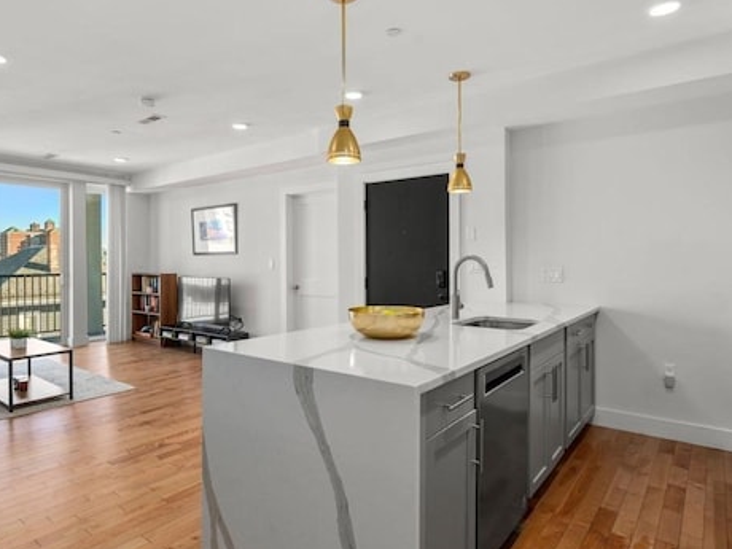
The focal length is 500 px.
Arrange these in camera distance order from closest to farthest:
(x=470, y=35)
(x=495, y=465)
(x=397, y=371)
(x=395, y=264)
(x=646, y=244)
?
(x=397, y=371), (x=495, y=465), (x=470, y=35), (x=646, y=244), (x=395, y=264)

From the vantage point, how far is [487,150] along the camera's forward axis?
398cm

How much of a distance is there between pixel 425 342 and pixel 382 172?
107 inches

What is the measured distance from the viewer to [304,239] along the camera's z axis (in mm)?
6013

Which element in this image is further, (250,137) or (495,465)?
(250,137)

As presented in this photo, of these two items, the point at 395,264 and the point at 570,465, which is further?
the point at 395,264

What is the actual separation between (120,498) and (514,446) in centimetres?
196

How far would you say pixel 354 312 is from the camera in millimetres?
2189

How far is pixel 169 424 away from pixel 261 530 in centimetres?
221

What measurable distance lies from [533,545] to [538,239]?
2.32m

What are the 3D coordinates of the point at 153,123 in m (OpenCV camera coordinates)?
(-1.99, -1.42, 4.58)

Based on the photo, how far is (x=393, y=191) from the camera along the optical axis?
14.8 feet

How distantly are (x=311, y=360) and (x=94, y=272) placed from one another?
687cm

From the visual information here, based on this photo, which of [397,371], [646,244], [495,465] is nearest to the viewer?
[397,371]

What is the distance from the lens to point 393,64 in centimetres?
328

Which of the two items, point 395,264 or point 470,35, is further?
point 395,264

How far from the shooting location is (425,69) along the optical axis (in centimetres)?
339

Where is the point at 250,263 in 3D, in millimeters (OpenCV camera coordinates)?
(-1503, -145, 6415)

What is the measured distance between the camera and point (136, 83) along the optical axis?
354 centimetres

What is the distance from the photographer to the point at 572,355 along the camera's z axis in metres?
3.10

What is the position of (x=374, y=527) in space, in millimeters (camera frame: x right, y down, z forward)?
(23, 755, 1506)

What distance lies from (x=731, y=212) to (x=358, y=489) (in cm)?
305

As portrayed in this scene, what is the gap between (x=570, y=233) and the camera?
3.81 m
